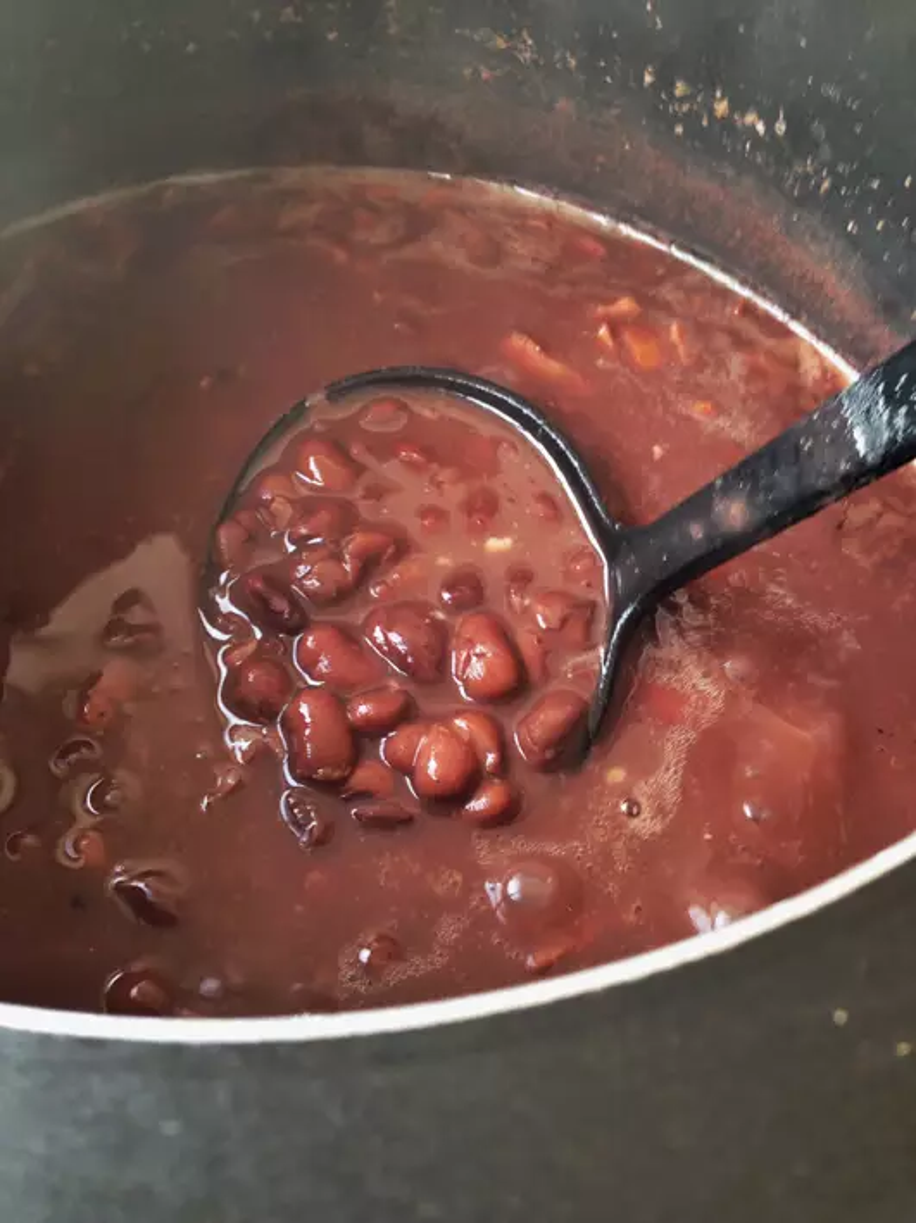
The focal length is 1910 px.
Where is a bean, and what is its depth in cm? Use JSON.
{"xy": [318, 737], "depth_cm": 33.0}
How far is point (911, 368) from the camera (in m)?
0.278
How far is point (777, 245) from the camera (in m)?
0.416
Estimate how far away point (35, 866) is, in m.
0.326
